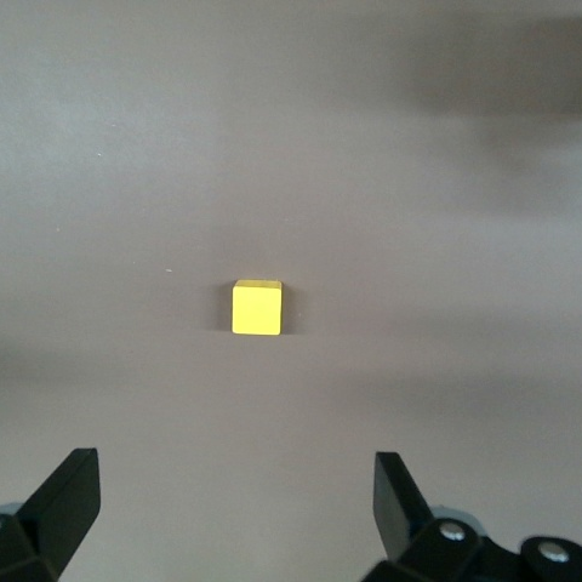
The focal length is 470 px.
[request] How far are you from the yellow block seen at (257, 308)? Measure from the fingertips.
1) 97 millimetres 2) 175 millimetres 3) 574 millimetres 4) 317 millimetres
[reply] 4)
